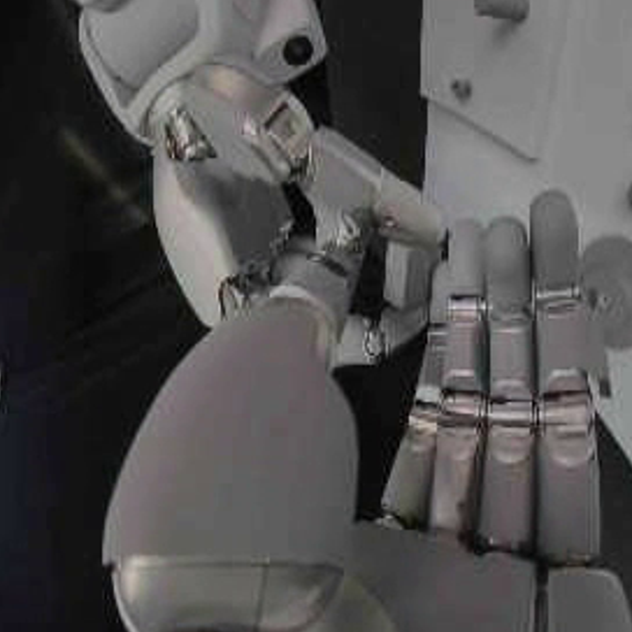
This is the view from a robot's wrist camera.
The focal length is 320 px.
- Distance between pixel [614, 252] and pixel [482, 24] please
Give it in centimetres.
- 16.3 centimetres
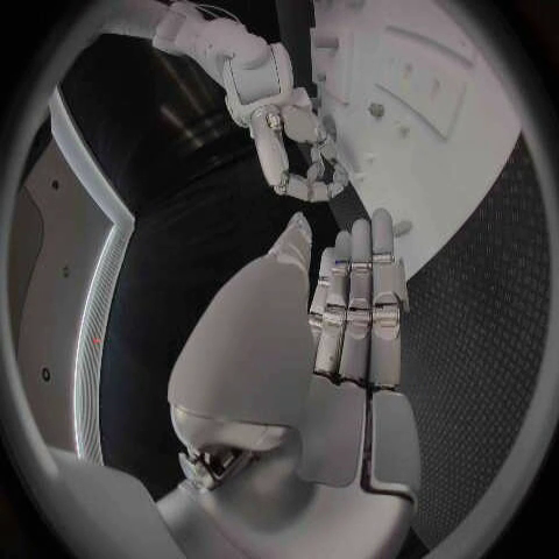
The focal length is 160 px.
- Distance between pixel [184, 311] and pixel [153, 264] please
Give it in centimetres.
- 58.7 centimetres
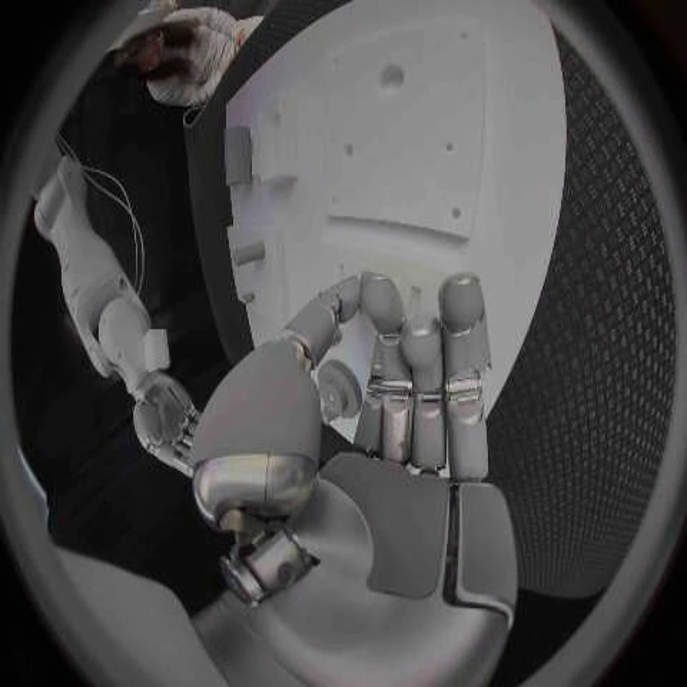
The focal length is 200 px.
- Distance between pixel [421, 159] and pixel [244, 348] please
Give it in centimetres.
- 47.0 centimetres
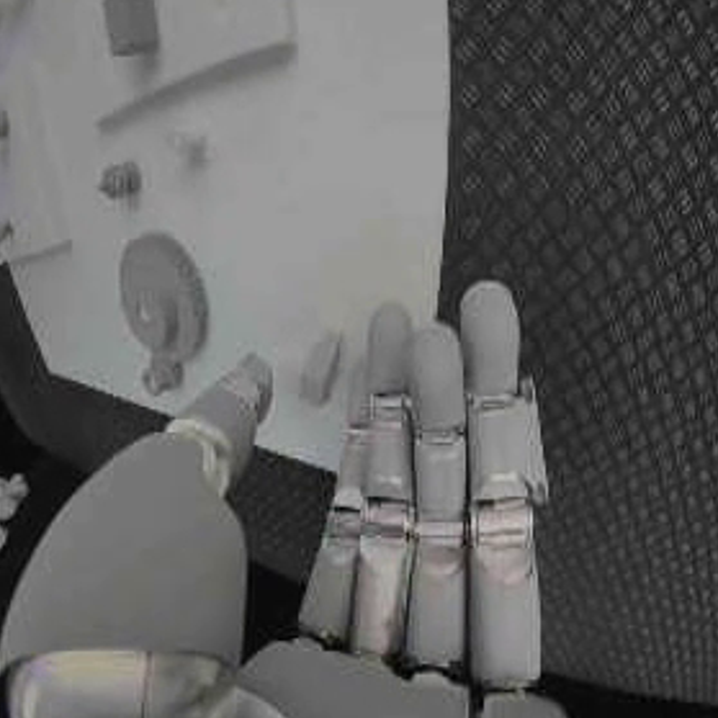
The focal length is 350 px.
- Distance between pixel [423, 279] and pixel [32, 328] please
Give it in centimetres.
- 38.8 centimetres
